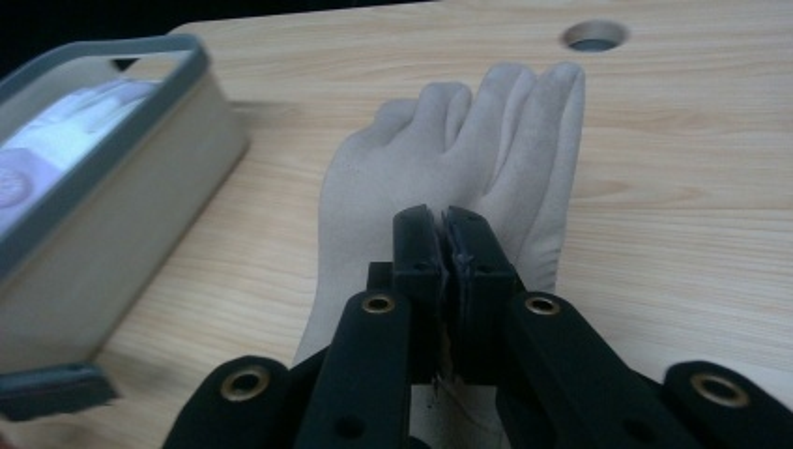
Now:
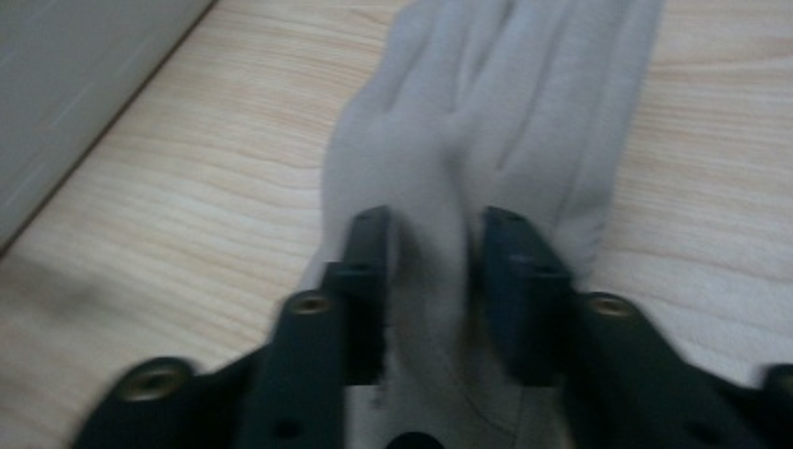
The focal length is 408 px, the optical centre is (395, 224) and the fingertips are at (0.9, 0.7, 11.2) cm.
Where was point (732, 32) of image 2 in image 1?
[584, 177]
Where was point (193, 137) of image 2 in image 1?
[232, 257]
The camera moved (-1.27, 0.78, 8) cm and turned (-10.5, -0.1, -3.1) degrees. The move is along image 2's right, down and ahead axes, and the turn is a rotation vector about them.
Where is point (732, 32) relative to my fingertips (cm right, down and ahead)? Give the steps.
Same point in image 1: (584, 177)
Lens distortion: small
With the camera's turn undone = (584, 177) rotated by (10.5, 0.1, 3.1) degrees = (596, 110)
Shift in x = 596 − 732 = -136 px
Pixels from centre = 596 − 395 = 201 px
Depth = (focal length × move right − pixels from centre × move ahead) / shift = (408 × (-1.27) − 201 × 8) / (-136) = (-518.16 − 1608) / (-136) = -2126.16 / (-136) = 15.6 cm
Right of the camera = (x − centre x) × depth / focal length = (732 − 395) × 15.6 / 408 = 12.9 cm
Down from the camera = (y − centre y) × depth / focal length = (32 − 224) × 15.6 / 408 = -7.3 cm
Offset = (right, down, depth) − fingertips = (12.9, -7.3, 15.6) − (0.9, 0.7, 11.2) = (12.0, -8.0, 4.4) cm
If I closed now, would that point be between the fingertips? no
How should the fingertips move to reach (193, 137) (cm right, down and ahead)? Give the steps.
Same point in image 1: (232, 257)
Lens distortion: small
With the camera's turn undone = (232, 257) rotated by (10.5, 0.1, 3.1) degrees = (233, 173)
Shift in x = 233 − 193 = 40 px
Pixels from centre = 233 − 395 = -162 px
Depth = (focal length × move right − pixels from centre × move ahead) / shift = (408 × (-1.27) − (-162) × 8) / 40 = (-518.16 − (-1296)) / 40 = 777.84 / 40 = 19.4 cm
Right of the camera = (x − centre x) × depth / focal length = (193 − 395) × 19.4 / 408 = -9.6 cm
Down from the camera = (y − centre y) × depth / focal length = (137 − 224) × 19.4 / 408 = -4.1 cm
Offset = (right, down, depth) − fingertips = (-9.6, -4.1, 19.4) − (0.9, 0.7, 11.2) = (-10.5, -4.8, 8.2) cm
If I closed now, would that point be between the fingertips? no
